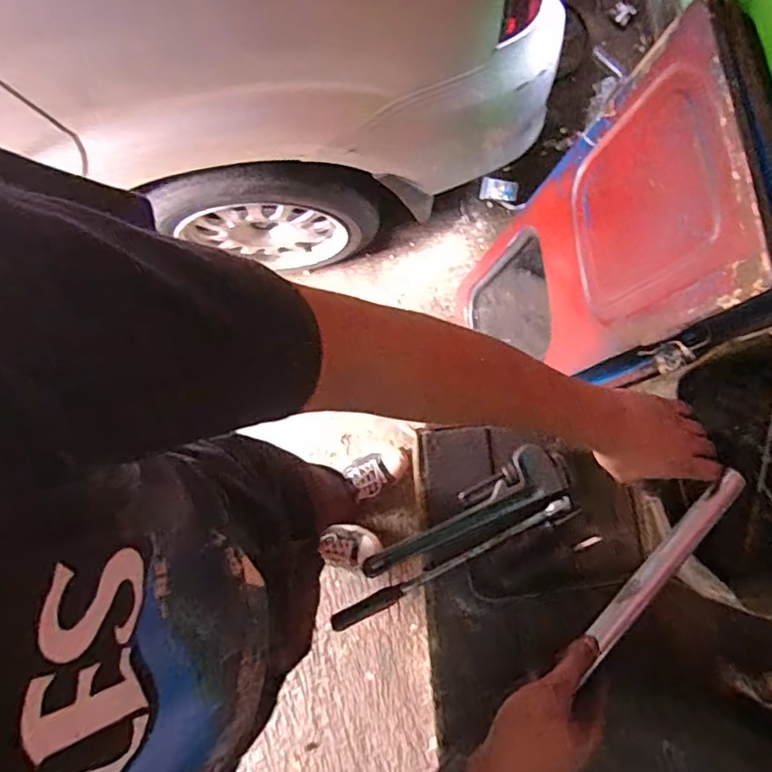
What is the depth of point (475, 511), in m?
0.75
